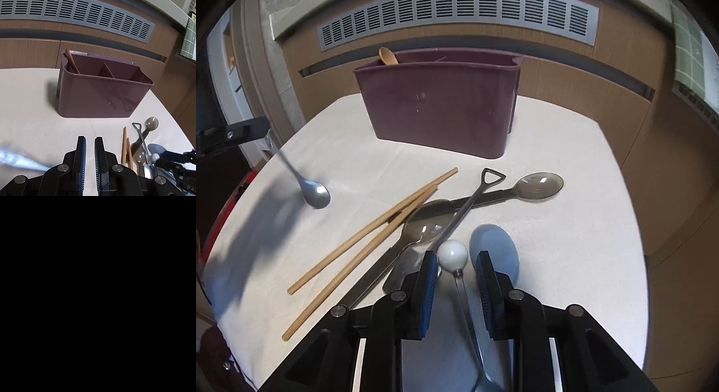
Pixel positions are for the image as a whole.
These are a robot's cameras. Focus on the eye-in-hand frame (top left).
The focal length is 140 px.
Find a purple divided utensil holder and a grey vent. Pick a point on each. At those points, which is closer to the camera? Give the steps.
Purple divided utensil holder: pixel (100, 91), depth: about 24.7 cm
Grey vent: pixel (54, 10), depth: about 28.3 cm
Comparison: 24.7 < 28.3
Closer: purple divided utensil holder
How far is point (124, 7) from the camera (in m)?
0.325
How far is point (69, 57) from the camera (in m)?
0.240
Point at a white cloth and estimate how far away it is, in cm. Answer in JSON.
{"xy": [2, 109], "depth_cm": 24.4}
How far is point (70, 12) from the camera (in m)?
0.299
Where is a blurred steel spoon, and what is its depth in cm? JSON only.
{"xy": [16, 158], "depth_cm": 18.6}
